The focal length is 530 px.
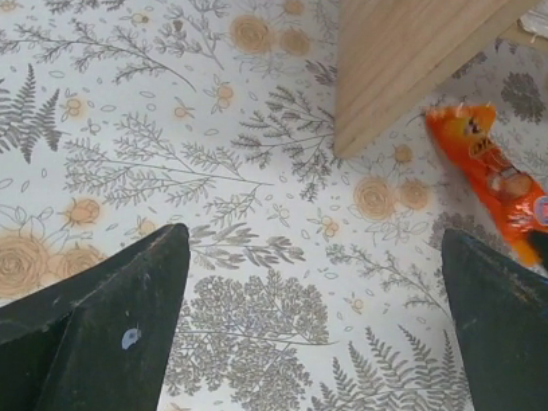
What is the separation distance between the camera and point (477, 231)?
0.479 m

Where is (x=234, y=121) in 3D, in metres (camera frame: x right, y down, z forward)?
(-0.032, -0.070, 0.439)

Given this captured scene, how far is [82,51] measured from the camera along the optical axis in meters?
0.418

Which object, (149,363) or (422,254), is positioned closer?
(149,363)

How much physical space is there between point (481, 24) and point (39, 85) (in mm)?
315

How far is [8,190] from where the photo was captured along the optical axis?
37.7 centimetres

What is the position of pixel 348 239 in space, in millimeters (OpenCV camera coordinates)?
(63, 28, 439)

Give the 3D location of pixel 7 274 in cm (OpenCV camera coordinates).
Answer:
(-17.5, 4.5, 36.3)

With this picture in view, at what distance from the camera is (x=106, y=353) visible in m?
0.099

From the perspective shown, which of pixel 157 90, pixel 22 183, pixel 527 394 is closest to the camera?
pixel 527 394

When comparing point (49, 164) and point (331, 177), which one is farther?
point (331, 177)

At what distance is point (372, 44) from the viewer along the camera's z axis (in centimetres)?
40.6

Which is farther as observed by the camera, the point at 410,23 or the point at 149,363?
the point at 410,23

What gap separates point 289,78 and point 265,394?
0.856 feet

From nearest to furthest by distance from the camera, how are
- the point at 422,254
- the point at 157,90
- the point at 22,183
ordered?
1. the point at 22,183
2. the point at 157,90
3. the point at 422,254

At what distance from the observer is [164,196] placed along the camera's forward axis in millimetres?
406

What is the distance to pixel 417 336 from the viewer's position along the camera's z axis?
1.424ft

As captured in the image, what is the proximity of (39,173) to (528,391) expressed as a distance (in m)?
0.368

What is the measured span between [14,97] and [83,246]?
4.80 inches

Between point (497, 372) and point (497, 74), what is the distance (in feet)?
1.676

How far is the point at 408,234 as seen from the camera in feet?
1.501

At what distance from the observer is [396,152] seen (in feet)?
1.565

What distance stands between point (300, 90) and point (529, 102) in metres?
0.266
